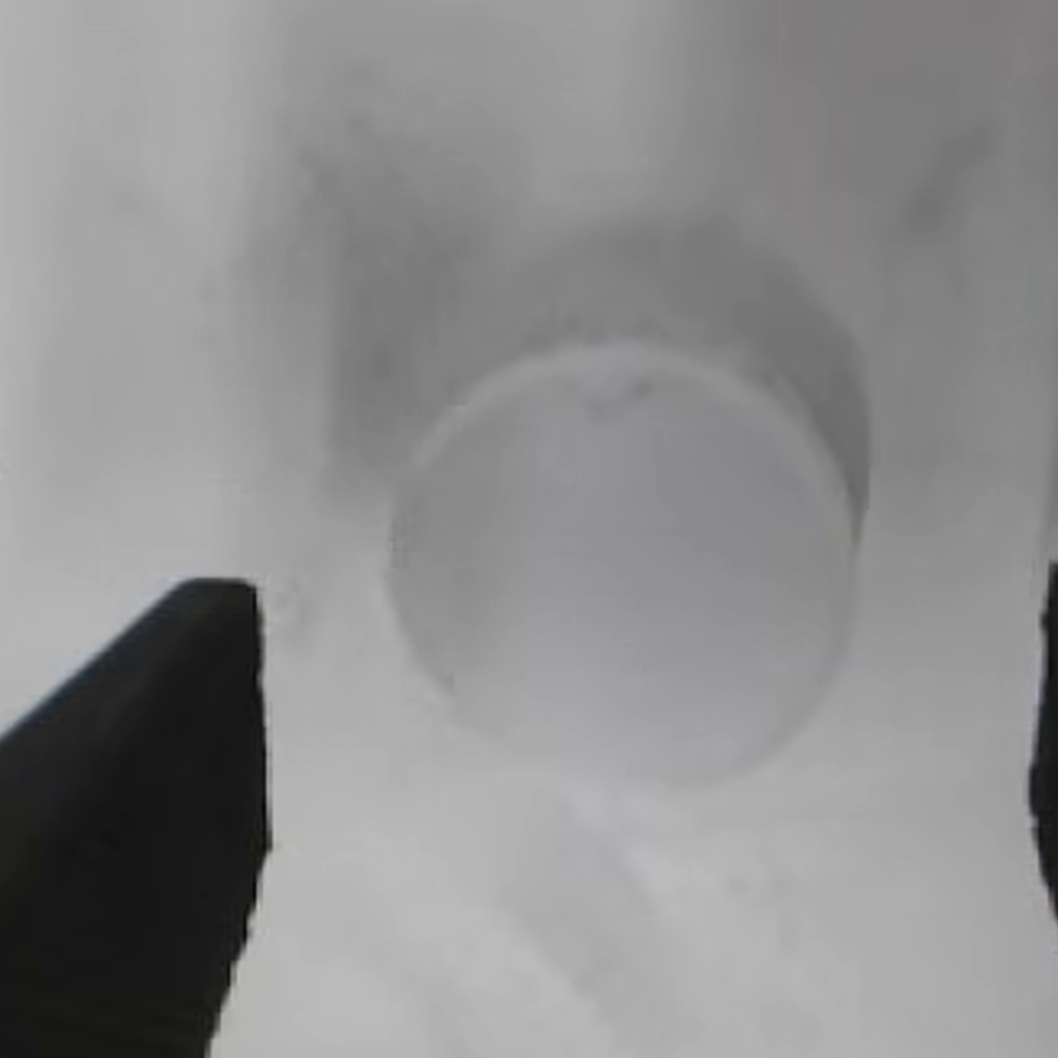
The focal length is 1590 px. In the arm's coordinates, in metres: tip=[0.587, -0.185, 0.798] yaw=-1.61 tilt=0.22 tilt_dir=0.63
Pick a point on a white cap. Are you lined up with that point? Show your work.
White cap: pixel (624, 556)
Where the gripper would land: (681, 587)
Error right in the image ≈ -0.005 m
Error up in the image ≈ 0.003 m
Image right, in the arm's axes = (cos(yaw), sin(yaw)) = (cos(-1.61), sin(-1.61)) = (-0.039, -0.999)
Image up, in the arm's axes = (-sin(yaw), cos(yaw)) = (0.999, -0.039)
Move = error right × image right + error up × image up = -0.005 × (-0.039, -0.999) + 0.003 × (0.999, -0.039) = (0.003, 0.005) m
Goal = tip + move = (0.587, -0.185) + (0.003, 0.005) = (0.590, -0.180) m
Length of the move = √(0.003² + 0.005²) = 0.006 m
Lined up (within 0.02 m)? 0.006 < 0.02, so yes
